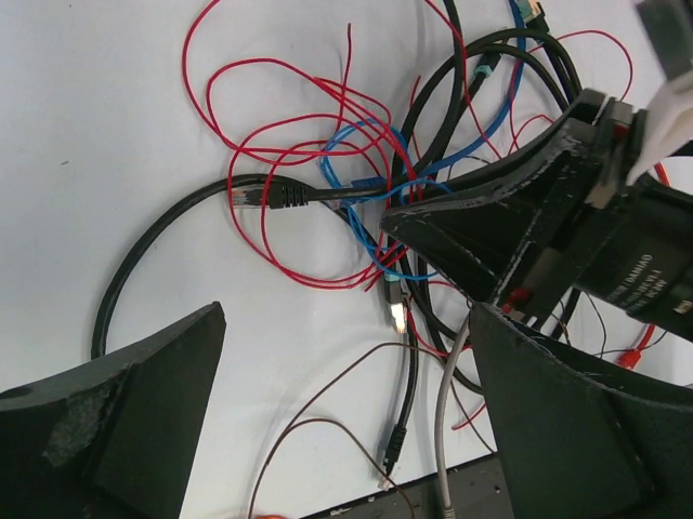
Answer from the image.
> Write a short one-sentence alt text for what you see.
Robot grippers reach over a tangle of red, blue and black cables.
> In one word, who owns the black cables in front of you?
Unknown.
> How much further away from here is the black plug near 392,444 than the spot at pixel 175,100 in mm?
69 millimetres
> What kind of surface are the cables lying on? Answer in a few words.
A plain white surface.
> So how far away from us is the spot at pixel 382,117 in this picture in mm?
283 millimetres
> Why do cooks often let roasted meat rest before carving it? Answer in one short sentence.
Resting helps the meat hold on to its juices when it is cut.
